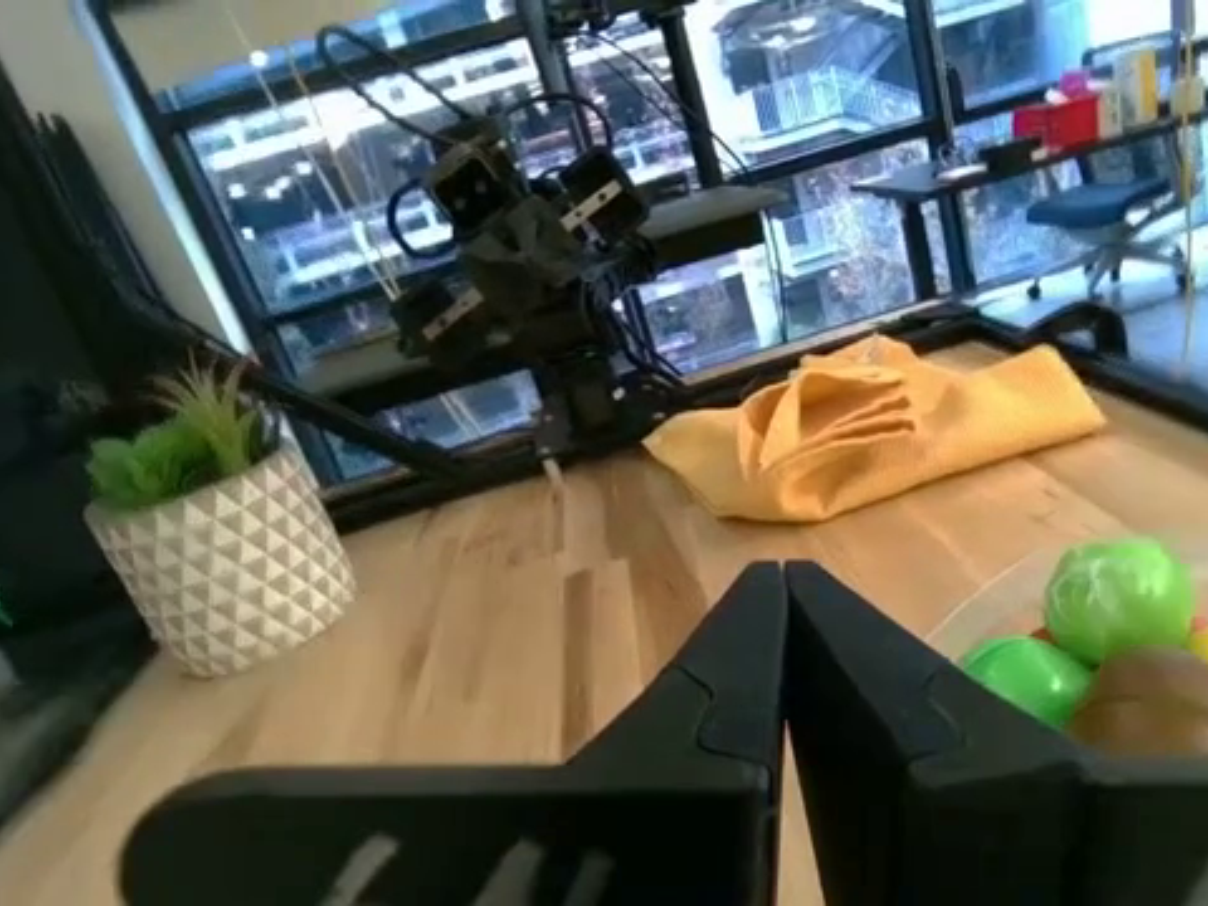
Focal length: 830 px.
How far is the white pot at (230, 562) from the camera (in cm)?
56.4
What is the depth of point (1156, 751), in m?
0.22
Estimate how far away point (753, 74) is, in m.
3.69
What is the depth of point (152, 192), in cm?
335.1
